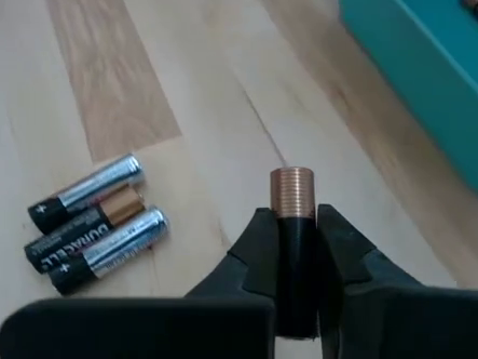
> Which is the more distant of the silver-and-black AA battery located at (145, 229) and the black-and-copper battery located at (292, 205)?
the silver-and-black AA battery
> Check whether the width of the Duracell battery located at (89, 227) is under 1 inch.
yep
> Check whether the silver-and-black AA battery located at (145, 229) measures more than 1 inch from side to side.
nope
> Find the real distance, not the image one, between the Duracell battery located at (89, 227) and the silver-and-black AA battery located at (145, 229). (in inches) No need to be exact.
around 1 inch
